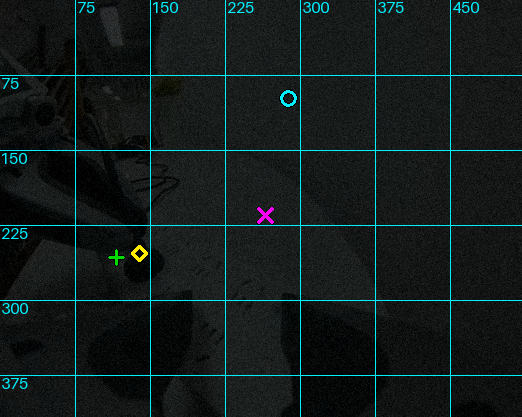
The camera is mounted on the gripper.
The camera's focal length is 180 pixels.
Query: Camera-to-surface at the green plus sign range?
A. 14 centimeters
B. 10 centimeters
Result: A.
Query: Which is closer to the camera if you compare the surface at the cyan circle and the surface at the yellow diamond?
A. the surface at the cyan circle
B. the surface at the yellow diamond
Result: B.
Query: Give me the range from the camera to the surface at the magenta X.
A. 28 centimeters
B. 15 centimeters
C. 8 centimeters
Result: A.
